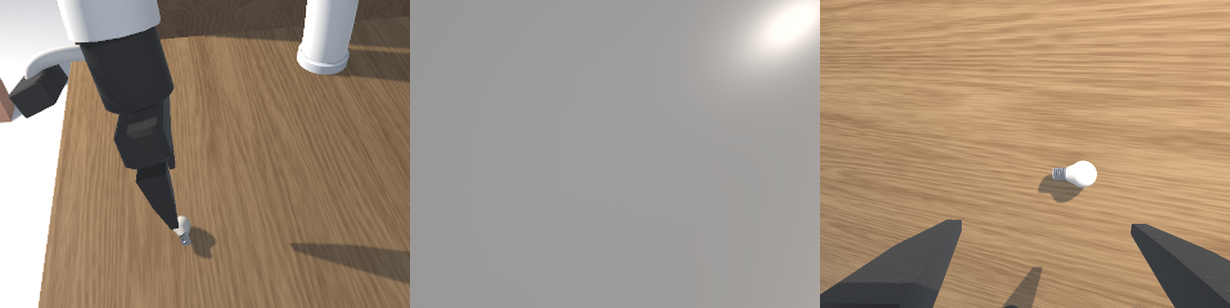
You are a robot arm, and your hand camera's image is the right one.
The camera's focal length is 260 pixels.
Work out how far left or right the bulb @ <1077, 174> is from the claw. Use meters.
Right: 0.031 meters
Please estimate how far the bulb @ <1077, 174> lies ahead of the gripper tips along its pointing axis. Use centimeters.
6.7 centimeters
